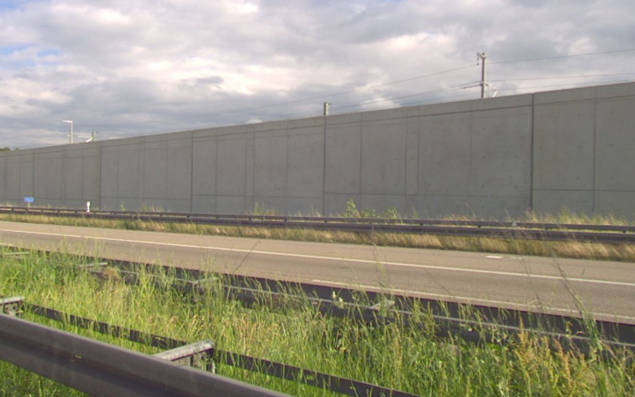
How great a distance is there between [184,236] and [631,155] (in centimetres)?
1792

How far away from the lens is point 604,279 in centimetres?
1186

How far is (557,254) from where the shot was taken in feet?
55.5

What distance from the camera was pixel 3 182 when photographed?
48.7 meters

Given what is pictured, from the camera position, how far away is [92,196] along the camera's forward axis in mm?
40639

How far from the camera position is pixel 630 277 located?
12381mm

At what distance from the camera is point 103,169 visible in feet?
131

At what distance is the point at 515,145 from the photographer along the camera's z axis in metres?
23.9

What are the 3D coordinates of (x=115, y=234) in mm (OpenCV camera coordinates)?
(-9478, 1647, 25188)

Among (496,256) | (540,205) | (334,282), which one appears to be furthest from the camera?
(540,205)

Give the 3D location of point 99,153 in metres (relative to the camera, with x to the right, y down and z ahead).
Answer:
(-16.37, -3.26, 40.15)

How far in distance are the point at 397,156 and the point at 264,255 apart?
12.9m

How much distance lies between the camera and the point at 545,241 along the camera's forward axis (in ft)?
57.4

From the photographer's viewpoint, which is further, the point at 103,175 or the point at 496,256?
the point at 103,175

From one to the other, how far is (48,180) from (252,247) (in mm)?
32686

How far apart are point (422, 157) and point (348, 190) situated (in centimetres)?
416

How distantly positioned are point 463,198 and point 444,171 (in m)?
1.44

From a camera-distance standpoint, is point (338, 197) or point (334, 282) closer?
point (334, 282)

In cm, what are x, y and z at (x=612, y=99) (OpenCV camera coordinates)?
(1087, -360, 2200)

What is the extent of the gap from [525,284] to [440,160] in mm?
15108

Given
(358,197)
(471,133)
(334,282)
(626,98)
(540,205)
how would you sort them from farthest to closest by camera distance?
(358,197), (471,133), (540,205), (626,98), (334,282)

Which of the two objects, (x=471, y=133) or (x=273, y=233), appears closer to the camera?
(x=273, y=233)

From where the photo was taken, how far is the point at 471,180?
81.5ft
